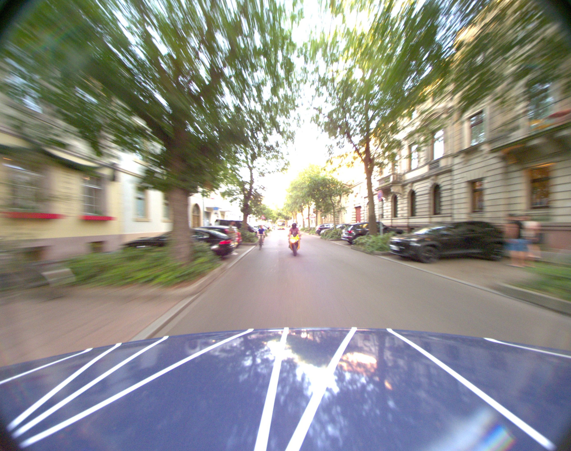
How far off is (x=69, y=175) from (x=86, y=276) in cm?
656

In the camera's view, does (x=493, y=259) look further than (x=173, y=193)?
Yes

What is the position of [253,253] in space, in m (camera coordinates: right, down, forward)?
(-2.02, 1.58, 12.25)

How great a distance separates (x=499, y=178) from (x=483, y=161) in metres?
1.35

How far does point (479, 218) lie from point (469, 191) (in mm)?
1714

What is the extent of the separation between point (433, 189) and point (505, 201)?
16.8ft

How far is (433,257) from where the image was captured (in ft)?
24.5

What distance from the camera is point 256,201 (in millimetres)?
16581

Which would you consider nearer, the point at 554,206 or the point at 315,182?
the point at 554,206

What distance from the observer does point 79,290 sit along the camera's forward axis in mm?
4426

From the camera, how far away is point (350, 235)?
14344mm

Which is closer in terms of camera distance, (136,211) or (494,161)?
(494,161)

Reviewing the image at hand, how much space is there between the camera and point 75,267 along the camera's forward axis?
543cm

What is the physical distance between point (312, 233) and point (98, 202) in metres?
24.4

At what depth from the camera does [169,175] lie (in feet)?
16.3

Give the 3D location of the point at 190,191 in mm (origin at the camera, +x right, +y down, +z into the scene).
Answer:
(-2411, -914, 5008)

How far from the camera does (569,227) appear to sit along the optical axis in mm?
7743

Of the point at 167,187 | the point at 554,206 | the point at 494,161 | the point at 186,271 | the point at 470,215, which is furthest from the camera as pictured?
the point at 470,215

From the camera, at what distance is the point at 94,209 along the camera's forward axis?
9.85m

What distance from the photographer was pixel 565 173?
779 centimetres

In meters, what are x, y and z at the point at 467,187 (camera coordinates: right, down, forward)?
(10.64, -2.38, 11.80)

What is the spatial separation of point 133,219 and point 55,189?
13.9ft

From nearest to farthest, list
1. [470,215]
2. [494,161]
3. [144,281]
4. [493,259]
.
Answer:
[144,281]
[493,259]
[494,161]
[470,215]
